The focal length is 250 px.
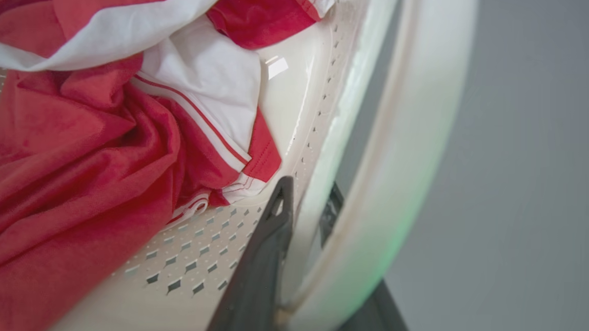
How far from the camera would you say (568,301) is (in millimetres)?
313

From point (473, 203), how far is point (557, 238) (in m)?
0.128

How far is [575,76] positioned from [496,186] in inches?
7.62

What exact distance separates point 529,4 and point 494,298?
412 mm

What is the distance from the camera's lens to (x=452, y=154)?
0.343m

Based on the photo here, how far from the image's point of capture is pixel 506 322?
31.1 cm

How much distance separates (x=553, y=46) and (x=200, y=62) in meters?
0.467

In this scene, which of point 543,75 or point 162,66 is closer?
point 162,66

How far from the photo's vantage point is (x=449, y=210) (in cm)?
33.9

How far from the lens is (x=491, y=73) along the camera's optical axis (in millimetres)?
342

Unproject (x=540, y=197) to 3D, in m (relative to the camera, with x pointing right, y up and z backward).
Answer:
(0.345, -0.045, -0.335)

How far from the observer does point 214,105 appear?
0.206 m

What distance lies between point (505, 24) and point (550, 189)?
0.241 metres

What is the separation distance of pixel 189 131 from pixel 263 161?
61 millimetres

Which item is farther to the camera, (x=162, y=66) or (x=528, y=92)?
(x=528, y=92)

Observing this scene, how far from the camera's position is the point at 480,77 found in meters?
0.344

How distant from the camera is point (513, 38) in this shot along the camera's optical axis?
0.338 m

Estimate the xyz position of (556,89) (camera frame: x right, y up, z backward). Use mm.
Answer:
(368, 107, -332)

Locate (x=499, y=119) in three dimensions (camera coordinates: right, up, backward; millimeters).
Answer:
(287, 65, -342)

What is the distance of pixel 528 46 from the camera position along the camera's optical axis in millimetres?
336
